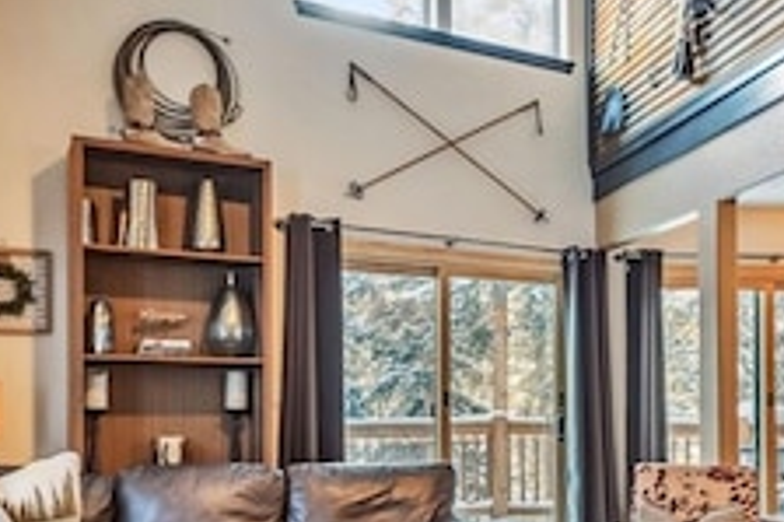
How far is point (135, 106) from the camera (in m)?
5.125
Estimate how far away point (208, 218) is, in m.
5.078
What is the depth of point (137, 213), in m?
4.914
